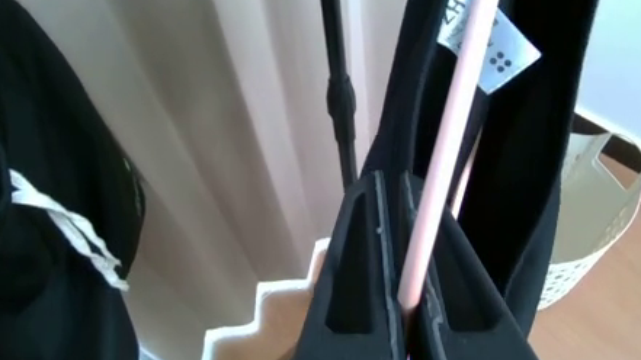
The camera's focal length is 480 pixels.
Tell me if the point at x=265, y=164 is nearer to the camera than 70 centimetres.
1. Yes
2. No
2. No
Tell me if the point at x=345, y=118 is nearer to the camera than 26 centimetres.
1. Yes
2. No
2. No
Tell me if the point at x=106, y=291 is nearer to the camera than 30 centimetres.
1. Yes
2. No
2. No
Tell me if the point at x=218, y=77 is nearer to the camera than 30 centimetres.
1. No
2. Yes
1. No
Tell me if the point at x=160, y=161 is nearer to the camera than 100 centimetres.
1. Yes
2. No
1. Yes
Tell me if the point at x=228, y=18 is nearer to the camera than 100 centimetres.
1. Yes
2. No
1. Yes
